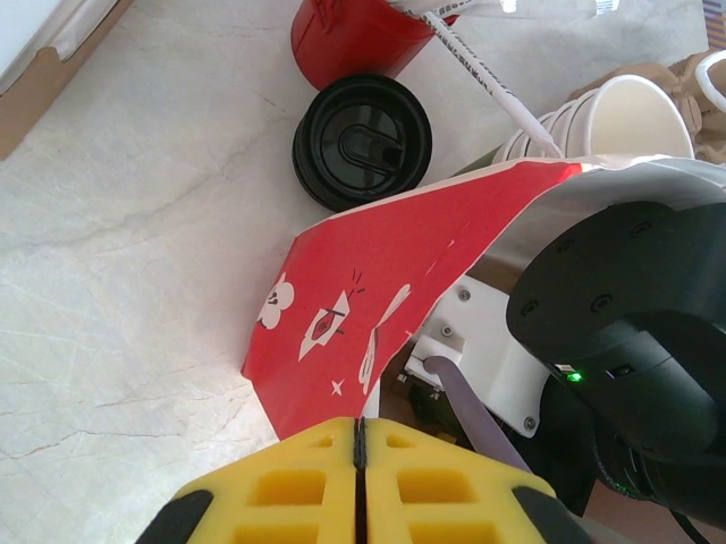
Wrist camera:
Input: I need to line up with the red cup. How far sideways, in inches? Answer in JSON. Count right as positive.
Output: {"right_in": -0.3}
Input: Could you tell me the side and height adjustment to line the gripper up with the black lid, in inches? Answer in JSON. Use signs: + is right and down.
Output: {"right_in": 0.1, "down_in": -0.5}
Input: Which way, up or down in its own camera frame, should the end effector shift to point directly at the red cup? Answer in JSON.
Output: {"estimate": "up"}
